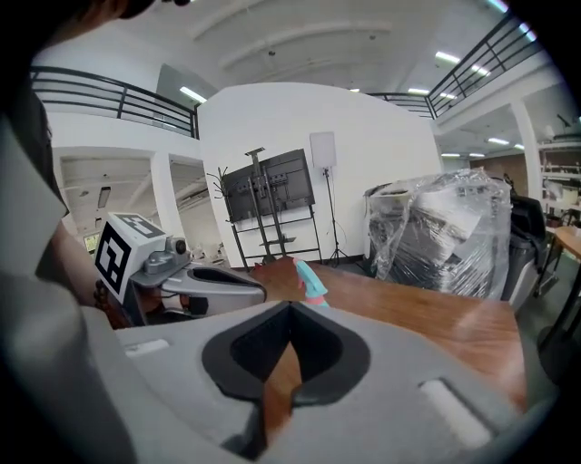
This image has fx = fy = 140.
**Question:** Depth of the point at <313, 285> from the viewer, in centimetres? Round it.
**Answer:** 20 cm

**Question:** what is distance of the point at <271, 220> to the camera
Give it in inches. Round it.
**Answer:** 71 in

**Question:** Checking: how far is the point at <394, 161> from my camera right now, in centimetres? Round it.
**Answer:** 141 cm

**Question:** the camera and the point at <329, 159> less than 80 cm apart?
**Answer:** no

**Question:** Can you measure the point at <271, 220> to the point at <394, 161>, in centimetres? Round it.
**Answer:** 180 cm

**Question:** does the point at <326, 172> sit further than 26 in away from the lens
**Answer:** yes

